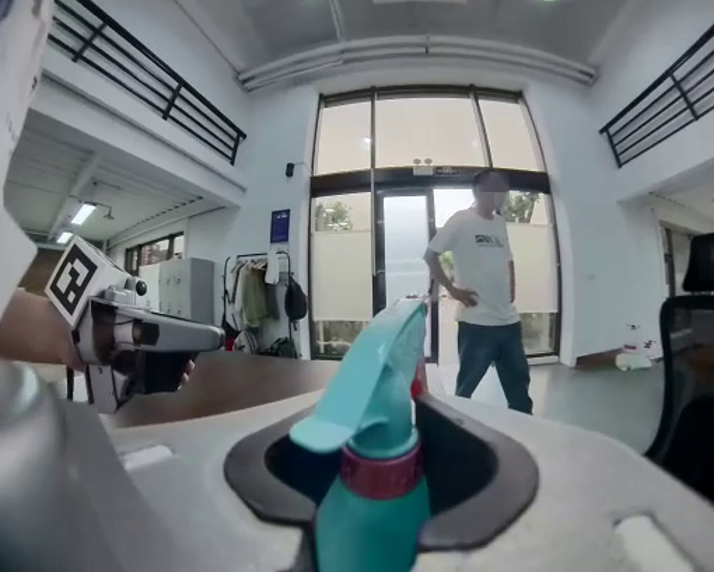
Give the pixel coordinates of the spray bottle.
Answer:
(366, 489)

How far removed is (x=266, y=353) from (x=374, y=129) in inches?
132.03

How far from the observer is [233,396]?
21.55 inches

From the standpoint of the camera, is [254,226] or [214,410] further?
[254,226]

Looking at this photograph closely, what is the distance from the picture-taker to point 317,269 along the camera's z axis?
288.9cm

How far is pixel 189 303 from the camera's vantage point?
99.95 inches

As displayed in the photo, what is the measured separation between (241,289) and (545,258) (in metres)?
3.777

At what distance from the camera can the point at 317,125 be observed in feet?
9.470

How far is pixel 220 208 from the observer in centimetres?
294.4

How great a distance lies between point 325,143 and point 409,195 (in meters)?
1.555

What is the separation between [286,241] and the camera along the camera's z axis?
265.6 centimetres

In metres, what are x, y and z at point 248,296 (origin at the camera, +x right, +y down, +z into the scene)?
(-1.199, 0.112, 2.258)

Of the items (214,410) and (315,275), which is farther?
(315,275)

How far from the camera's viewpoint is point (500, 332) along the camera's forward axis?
3.413 feet

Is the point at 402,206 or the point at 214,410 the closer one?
the point at 214,410

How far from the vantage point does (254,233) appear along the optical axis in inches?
109.30

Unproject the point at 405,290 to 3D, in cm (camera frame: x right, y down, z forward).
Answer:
(60.6, 6.2, 261.8)

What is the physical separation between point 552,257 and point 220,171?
14.589ft
